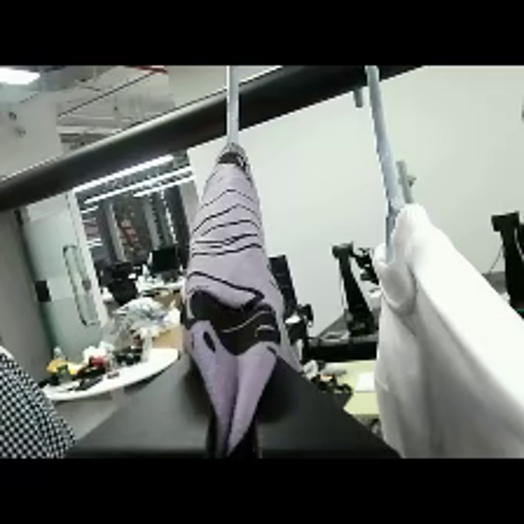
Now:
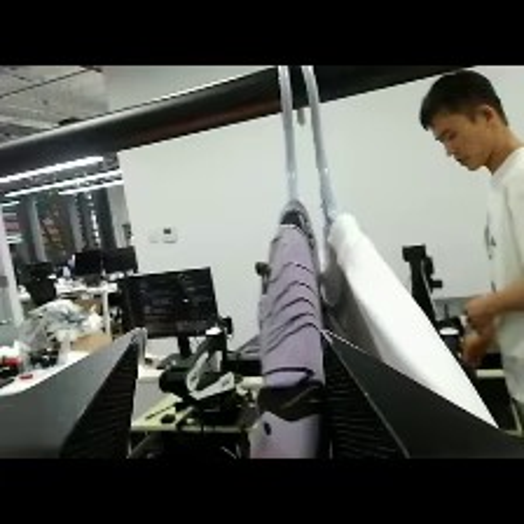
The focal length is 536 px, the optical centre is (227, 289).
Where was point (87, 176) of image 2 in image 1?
[159, 176]
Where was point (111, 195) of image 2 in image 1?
[183, 192]
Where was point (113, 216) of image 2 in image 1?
[186, 212]
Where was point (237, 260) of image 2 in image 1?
[314, 248]
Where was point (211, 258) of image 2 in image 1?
[287, 247]
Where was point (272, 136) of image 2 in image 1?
[342, 116]
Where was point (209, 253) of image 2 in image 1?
[284, 243]
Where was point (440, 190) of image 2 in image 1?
out of view
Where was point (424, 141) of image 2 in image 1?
out of view
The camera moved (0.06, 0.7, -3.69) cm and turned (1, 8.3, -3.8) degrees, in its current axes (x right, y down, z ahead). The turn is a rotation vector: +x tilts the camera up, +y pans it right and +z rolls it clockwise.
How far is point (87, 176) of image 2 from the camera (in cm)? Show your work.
In image 1: (159, 176)
Lens distortion: small
With the camera's turn undone = (159, 176) rotated by (-1, -8.3, 3.8) degrees = (86, 176)
Parallax in x = 86 - 87 = -1 px, too small to triangulate
Depth by eye ≈ 397.9 cm
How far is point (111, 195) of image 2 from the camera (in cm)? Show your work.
In image 1: (183, 192)
Lens distortion: small
With the camera's turn undone = (183, 192) rotated by (-1, -8.3, 3.8) degrees = (110, 194)
Parallax in x = 110 - 111 = -1 px, too small to triangulate
Depth by eye ≈ 394.6 cm
